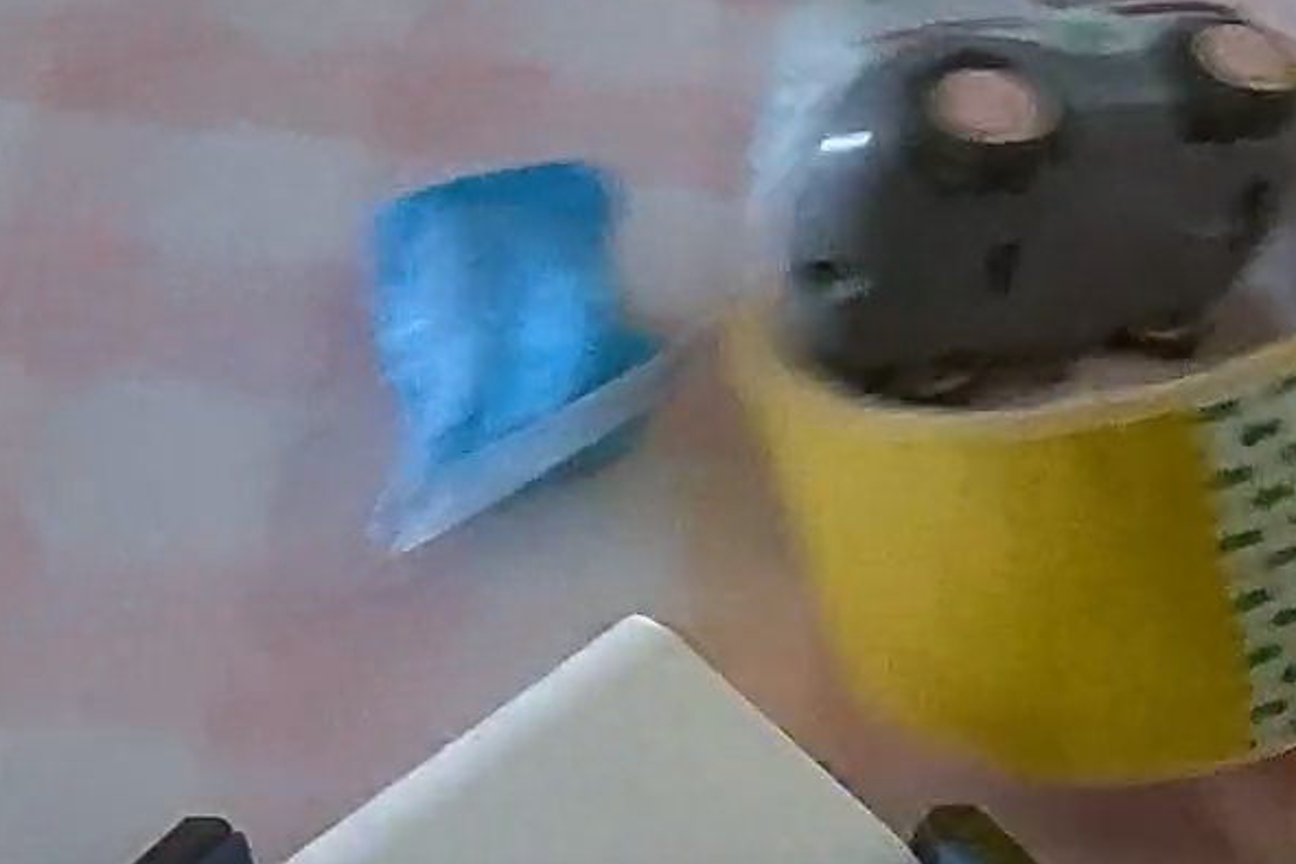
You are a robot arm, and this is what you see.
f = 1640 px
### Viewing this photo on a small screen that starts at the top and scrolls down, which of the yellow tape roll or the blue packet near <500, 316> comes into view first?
The blue packet

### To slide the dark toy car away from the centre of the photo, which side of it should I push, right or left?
Left

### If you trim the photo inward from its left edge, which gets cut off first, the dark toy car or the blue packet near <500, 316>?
The blue packet

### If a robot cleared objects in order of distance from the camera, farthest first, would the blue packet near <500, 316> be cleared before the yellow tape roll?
Yes

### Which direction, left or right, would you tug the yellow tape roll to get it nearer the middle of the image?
Left

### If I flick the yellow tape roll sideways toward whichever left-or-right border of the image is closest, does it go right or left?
Right

